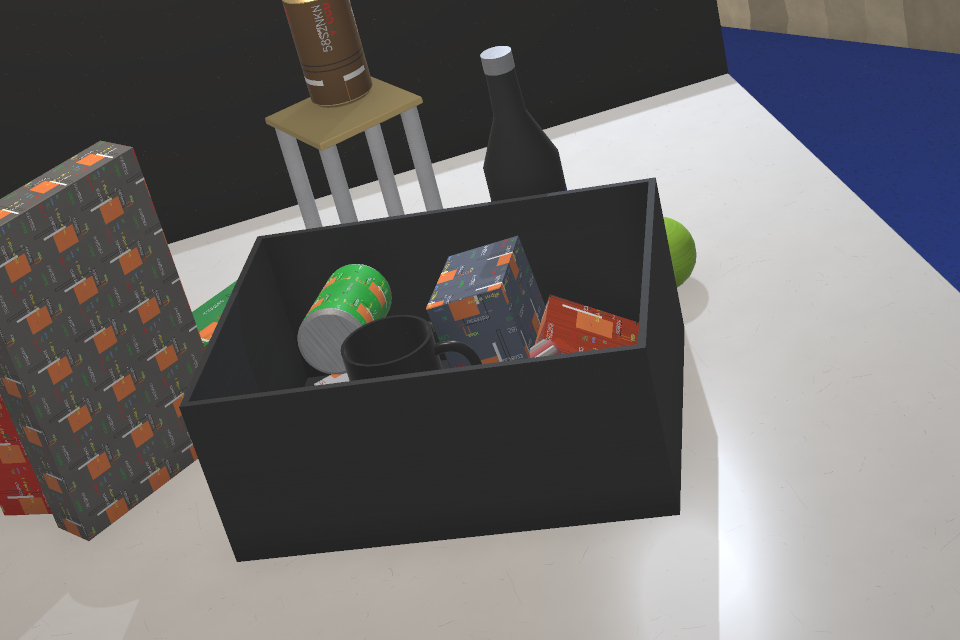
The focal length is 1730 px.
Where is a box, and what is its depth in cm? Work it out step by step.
Location: (94, 338)
Edges: (34, 179), (147, 496)
Size in the image = sqrt((147 - 34)^2 + (496 - 179)^2) = 337 px
Actual size ≈ 32.8 cm
Distance = focal length * actual size / size in the image = 1730 * 32.8 / 337 = 168.4 cm
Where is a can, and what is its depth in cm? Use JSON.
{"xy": [342, 314], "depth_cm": 156.7}
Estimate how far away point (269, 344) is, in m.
1.692
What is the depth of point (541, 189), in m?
1.675
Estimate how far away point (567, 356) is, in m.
1.397
